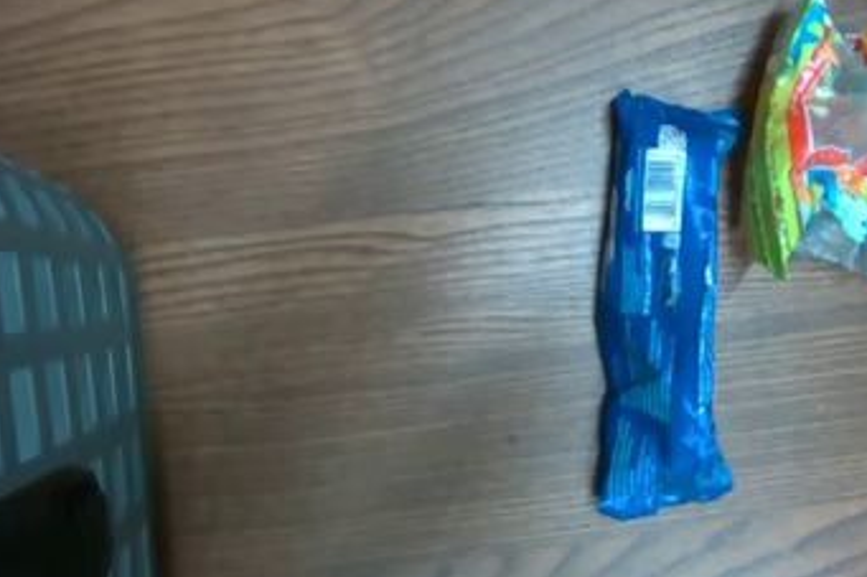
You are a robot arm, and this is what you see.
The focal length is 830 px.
From the wrist camera view, how far is the white barcode label at pixel [662, 158] from the fingertips in millimetres? Leave out the unit.
281

